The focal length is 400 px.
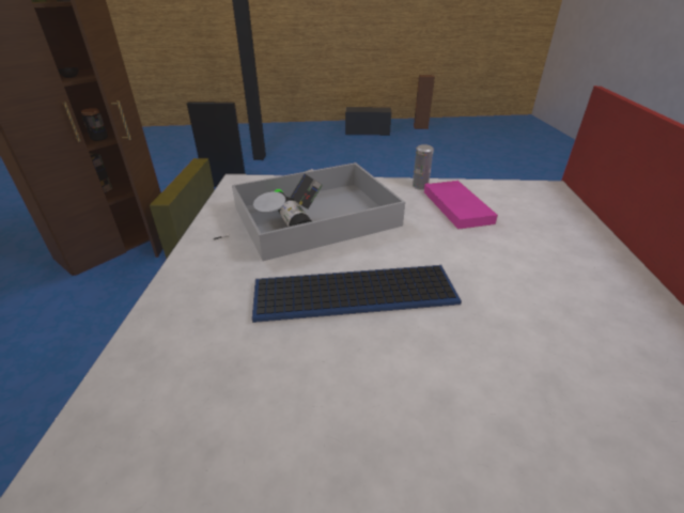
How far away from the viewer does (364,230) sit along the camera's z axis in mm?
1056

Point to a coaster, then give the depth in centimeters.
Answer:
[269,202], 109.3 centimeters

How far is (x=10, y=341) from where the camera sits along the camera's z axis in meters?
1.664

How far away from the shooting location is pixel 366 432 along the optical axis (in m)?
0.607

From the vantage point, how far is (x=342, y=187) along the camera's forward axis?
4.272 ft

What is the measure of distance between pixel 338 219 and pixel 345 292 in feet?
0.745

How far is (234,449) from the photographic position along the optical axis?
585mm

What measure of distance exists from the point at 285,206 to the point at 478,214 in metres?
0.529

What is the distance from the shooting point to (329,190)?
1.283m

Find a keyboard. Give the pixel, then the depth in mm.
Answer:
(352,293), 847 mm

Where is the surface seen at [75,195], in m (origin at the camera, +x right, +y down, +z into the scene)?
(-1.264, -0.291, 1.886)

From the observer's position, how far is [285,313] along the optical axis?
2.625ft

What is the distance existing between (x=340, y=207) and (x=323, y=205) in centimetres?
5.3

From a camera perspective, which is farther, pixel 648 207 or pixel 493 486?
pixel 648 207

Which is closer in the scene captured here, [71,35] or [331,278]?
[331,278]

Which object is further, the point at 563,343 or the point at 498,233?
the point at 498,233

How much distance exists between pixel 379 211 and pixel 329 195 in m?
0.266

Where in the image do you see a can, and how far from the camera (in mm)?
(422, 166), 1244 mm

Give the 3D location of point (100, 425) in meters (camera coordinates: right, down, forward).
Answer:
(-0.373, 0.262, 0.616)

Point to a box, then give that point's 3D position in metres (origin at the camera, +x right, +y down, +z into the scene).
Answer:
(460, 204), at (0.339, -0.149, 1.143)

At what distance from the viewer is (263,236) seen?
0.934 m
